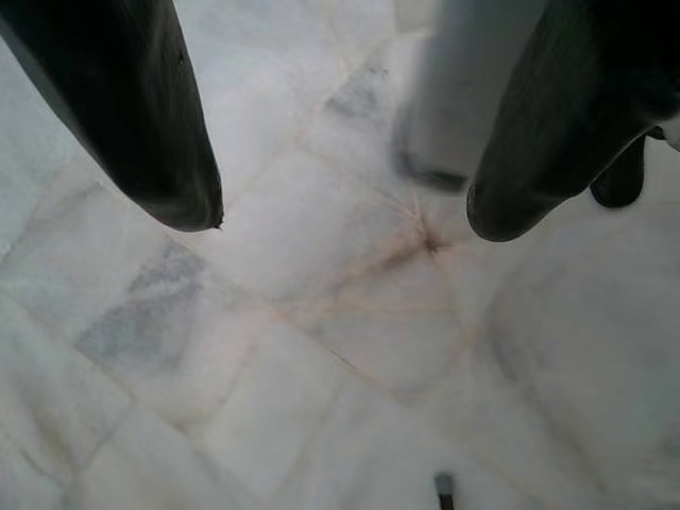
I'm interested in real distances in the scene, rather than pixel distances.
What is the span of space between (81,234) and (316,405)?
0.461 m

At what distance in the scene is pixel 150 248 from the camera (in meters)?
0.658

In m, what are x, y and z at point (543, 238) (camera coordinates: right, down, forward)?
(0.288, -0.040, 0.597)

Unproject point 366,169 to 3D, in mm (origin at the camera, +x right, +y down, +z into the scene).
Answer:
(37, -143, 620)

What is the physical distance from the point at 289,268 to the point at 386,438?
292 mm

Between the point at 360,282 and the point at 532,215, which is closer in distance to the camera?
the point at 532,215

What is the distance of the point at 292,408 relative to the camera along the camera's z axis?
0.644m

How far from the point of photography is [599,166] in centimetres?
7.3

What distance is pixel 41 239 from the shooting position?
67.9cm

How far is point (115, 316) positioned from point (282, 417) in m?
0.310

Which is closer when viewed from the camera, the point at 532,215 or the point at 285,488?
the point at 532,215

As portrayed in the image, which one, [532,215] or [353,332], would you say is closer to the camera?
[532,215]

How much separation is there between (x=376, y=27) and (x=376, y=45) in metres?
0.026

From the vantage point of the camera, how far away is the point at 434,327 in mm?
617

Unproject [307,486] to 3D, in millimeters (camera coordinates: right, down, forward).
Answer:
(-51, 337, 648)

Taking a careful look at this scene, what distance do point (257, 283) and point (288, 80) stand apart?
1.008 ft

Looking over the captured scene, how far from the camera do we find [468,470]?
0.618 m

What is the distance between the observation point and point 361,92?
2.017ft

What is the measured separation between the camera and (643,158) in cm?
57.2

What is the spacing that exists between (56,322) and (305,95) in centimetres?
54.0

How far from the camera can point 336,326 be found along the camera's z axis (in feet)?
2.073
